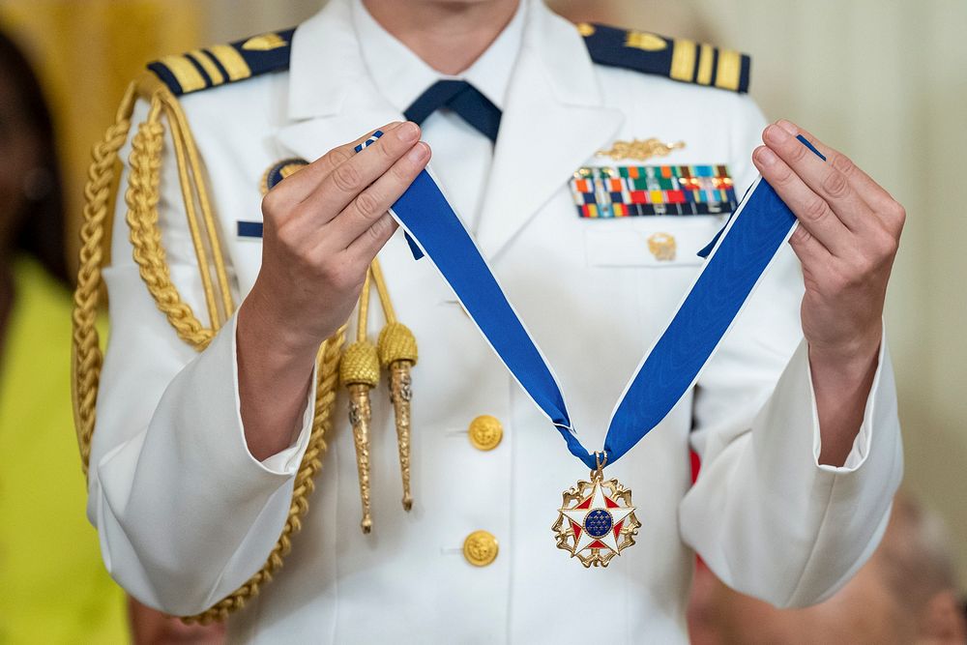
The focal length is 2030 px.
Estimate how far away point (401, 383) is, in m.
1.25
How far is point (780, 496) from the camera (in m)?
1.24
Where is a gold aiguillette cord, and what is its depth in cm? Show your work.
Pixel: (359, 396)
Endpoints: (363, 532), (366, 275)
Apparent span = sqrt((366 - 363)**2 + (532 - 275)**2) = 257 px
Actual span ~ 15.8 cm
Distance = focal length * actual span / apparent span = 2030 * 15.8 / 257 = 124.8 cm
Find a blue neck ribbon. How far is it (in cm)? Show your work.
Pixel: (666, 352)
Endpoints: (415, 255), (732, 317)
Apparent span = sqrt((732 - 415)**2 + (317 - 255)**2) = 323 px
Actual span ~ 19.0 cm
Distance = focal length * actual span / apparent span = 2030 * 19.0 / 323 = 119.4 cm
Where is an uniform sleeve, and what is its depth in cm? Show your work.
Pixel: (177, 440)
Endpoints: (138, 107), (200, 610)
Apparent span = sqrt((200 - 138)**2 + (610 - 107)**2) = 507 px
Actual span ~ 30.4 cm
Distance = focal length * actual span / apparent span = 2030 * 30.4 / 507 = 121.7 cm
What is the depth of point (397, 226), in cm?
116.1
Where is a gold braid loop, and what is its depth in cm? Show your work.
Pixel: (168, 295)
Endpoints: (118, 109), (273, 573)
Apparent span = sqrt((273 - 118)**2 + (573 - 109)**2) = 489 px
Actual span ~ 31.6 cm
Distance = focal length * actual span / apparent span = 2030 * 31.6 / 489 = 131.2 cm
